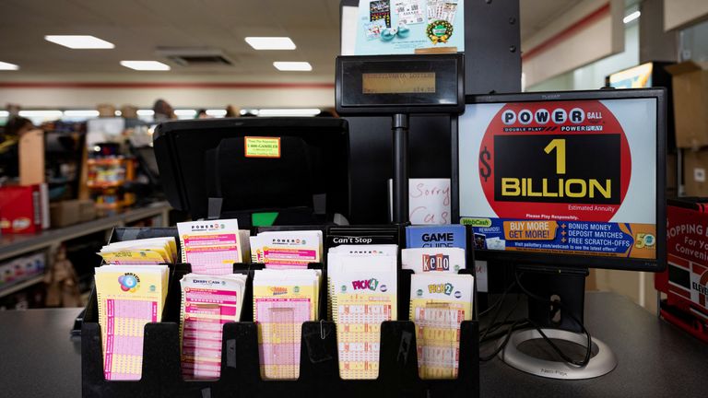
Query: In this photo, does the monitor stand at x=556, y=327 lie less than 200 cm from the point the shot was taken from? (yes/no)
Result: yes
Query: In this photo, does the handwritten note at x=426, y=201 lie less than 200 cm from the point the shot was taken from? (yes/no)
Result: yes
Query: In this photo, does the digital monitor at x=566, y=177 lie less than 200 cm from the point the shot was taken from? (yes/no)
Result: yes
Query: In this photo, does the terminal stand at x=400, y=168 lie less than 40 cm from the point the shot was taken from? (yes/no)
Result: no
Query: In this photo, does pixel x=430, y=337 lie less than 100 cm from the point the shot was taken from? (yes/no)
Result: yes
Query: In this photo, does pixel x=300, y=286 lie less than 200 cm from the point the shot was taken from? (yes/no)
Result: yes
